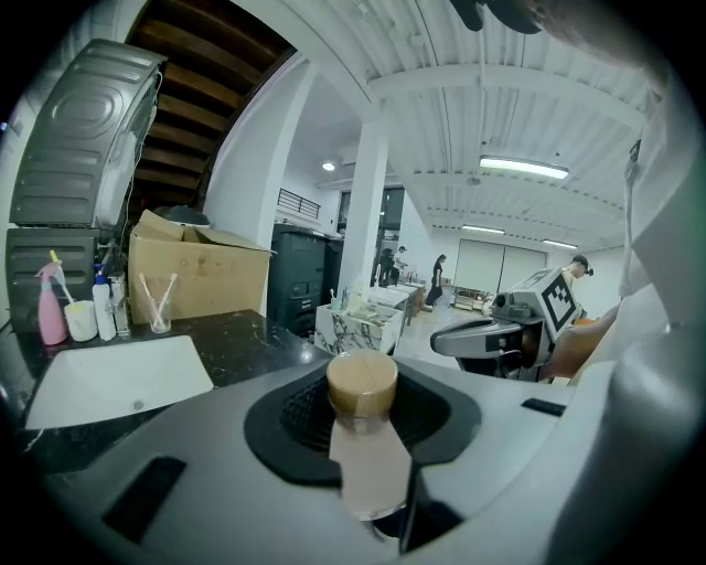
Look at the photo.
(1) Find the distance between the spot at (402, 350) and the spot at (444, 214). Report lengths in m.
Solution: roughly 3.99 m
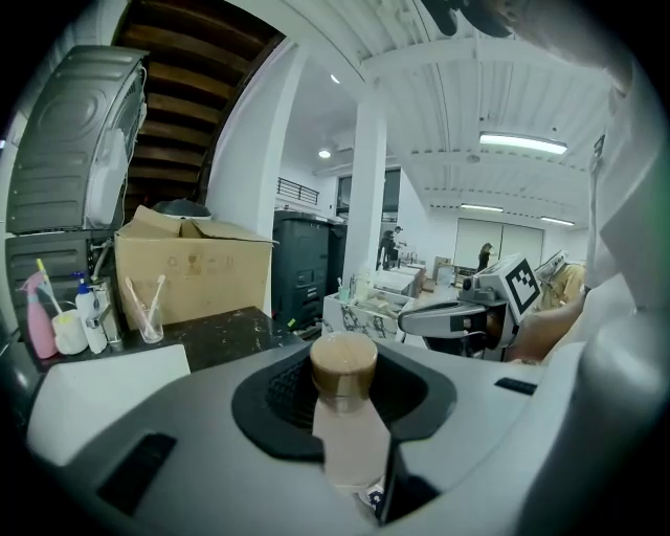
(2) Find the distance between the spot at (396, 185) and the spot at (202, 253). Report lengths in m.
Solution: roughly 6.69 m
